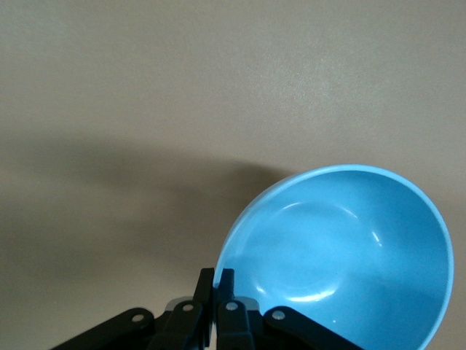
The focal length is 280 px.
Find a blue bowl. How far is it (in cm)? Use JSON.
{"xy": [345, 244], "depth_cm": 17.4}
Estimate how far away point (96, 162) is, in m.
0.248
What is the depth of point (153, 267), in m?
0.271
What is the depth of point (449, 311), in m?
0.298
